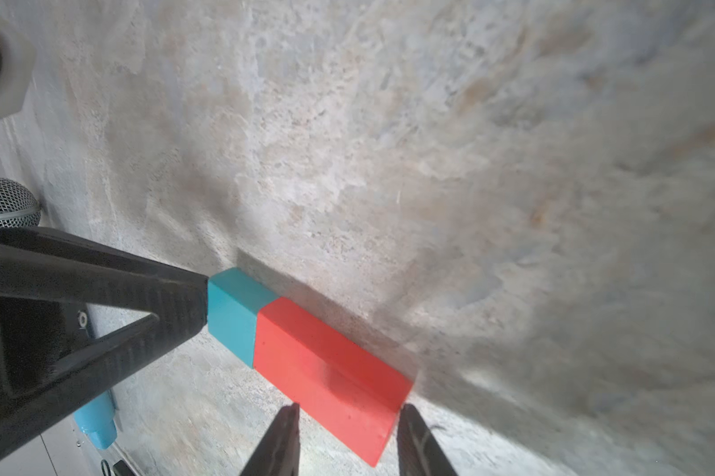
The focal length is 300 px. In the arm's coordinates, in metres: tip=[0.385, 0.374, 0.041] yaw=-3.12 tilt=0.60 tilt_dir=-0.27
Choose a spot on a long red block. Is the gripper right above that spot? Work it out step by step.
Long red block: pixel (346, 387)
Spot straight below the gripper: (358, 403)
Gap right in the image ≈ -0.005 m
Gap up in the image ≈ 0.003 m
Image right, in the arm's axes = (cos(yaw), sin(yaw)) = (cos(-3.12), sin(-3.12)) = (-1.000, -0.022)
Image up, in the arm's axes = (-sin(yaw), cos(yaw)) = (0.022, -1.000)
Move = gap right · image right + gap up · image up = -0.005 · (-1.000, -0.022) + 0.003 · (0.022, -1.000) = (0.005, -0.003) m
Goal = tip + move = (0.385, 0.374) + (0.005, -0.003) = (0.390, 0.371) m
Length of the move = √(0.005² + (-0.003)²) = 0.006 m
Lined up (within 0.02 m)? 0.006 < 0.02, so yes
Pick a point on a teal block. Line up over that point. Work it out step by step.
Teal block: pixel (239, 296)
Spot straight below the gripper: (358, 403)
Gap right in the image ≈ -0.059 m
Gap up in the image ≈ 0.019 m
Image right, in the arm's axes = (cos(yaw), sin(yaw)) = (cos(-3.12), sin(-3.12)) = (-1.000, -0.022)
Image up, in the arm's axes = (-sin(yaw), cos(yaw)) = (0.022, -1.000)
Move = gap right · image right + gap up · image up = -0.059 · (-1.000, -0.022) + 0.019 · (0.022, -1.000) = (0.059, -0.018) m
Goal = tip + move = (0.385, 0.374) + (0.059, -0.018) = (0.444, 0.356) m
Length of the move = √(0.059² + (-0.018)²) = 0.062 m
Lined up before the move (within 0.02 m)? 0.062 ≥ 0.02, so no
